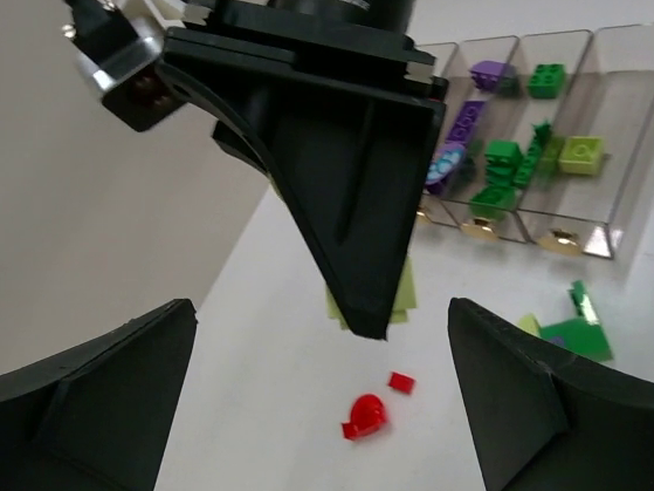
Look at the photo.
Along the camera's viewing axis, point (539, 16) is 60.4 cm out.
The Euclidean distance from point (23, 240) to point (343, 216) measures 50.0 cm.
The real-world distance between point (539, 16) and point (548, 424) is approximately 67.0 cm.
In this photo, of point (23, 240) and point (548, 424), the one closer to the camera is point (548, 424).
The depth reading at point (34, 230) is 52.4 cm.
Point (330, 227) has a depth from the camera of 16.0 cm.
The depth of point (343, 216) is 15.9 cm.
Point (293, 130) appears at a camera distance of 16.5 cm.
